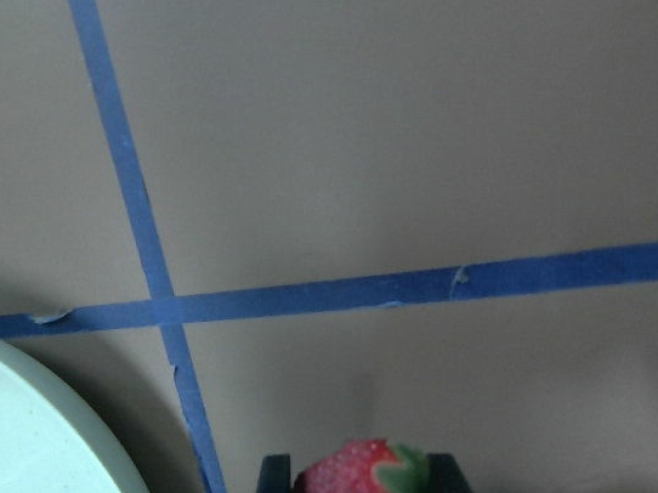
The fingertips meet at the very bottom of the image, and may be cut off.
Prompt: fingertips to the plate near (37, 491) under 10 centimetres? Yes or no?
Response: No

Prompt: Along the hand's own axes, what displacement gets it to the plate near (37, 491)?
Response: Left: 12.9 centimetres, down: 3.6 centimetres, forward: 7.1 centimetres

